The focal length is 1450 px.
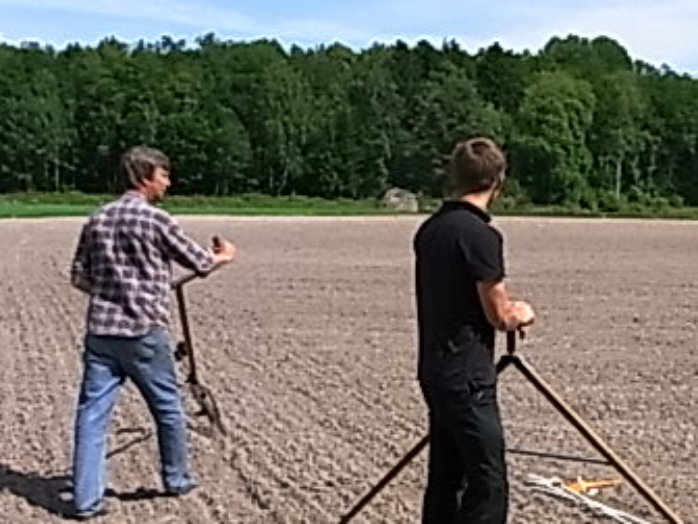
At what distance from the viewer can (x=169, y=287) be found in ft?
28.3

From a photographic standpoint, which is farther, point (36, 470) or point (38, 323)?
point (38, 323)

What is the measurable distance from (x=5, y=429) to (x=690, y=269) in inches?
973

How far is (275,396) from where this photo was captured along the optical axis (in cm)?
1287

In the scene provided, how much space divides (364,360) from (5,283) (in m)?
12.1

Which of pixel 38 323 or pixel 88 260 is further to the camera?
pixel 38 323

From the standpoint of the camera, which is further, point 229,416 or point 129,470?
point 229,416

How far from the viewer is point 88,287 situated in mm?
8498

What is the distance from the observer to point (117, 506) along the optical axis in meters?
8.62

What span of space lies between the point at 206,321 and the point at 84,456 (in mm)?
11087

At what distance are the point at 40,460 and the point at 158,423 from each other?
1.60 meters

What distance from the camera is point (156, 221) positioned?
840 centimetres

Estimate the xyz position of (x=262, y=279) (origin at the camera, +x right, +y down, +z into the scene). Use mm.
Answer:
(-1641, 338, 27702)

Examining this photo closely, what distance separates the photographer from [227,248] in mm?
8688

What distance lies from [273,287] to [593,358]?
1055cm

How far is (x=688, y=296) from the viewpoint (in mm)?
24945

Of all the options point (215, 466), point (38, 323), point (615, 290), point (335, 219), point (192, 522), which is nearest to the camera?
point (192, 522)

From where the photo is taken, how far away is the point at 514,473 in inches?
379

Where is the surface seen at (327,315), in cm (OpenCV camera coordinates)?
(-31, 75, 2059)

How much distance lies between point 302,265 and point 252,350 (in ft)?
55.2

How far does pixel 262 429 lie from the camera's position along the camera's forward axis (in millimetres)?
11187

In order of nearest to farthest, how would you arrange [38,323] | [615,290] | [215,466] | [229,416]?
[215,466] < [229,416] < [38,323] < [615,290]

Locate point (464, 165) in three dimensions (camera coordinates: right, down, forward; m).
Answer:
(0.53, -0.44, 6.60)
